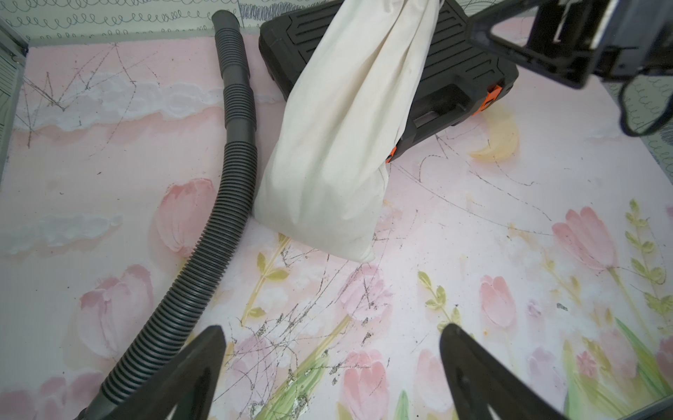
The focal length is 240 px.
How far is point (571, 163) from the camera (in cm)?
44.5
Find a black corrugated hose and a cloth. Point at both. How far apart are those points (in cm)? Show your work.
Black corrugated hose: pixel (157, 343), depth ≈ 24.7 cm
Cloth: pixel (319, 200), depth ≈ 25.1 cm
Difference across the image ≈ 21.9 cm
Depth difference = 25.1 - 24.7 = 0.4 cm
Total distance = √(difference across the image² + depth difference²) = √(21.9² + 0.4²) = 21.9 cm
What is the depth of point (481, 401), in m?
0.077
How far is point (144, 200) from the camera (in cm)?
33.5
